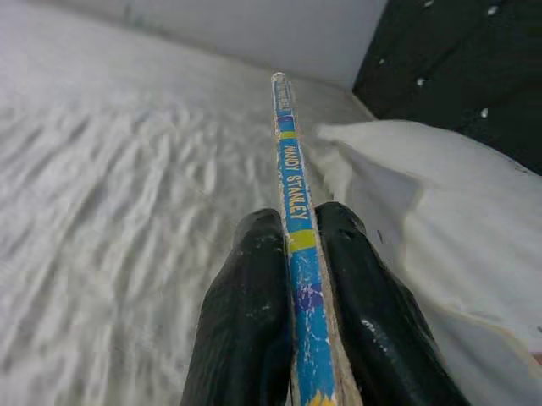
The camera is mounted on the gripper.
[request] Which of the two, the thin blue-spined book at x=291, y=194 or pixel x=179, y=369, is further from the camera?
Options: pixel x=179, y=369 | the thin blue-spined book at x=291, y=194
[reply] pixel x=179, y=369
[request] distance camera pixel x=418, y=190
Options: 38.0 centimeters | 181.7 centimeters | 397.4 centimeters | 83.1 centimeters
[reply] 38.0 centimeters
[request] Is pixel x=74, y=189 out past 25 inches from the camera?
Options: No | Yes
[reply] No
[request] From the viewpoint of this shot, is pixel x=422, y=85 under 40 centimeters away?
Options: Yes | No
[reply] No
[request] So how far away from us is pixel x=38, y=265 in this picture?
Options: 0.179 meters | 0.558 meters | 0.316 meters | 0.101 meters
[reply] 0.316 meters
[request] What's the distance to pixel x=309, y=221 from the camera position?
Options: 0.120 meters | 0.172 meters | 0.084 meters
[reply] 0.084 meters
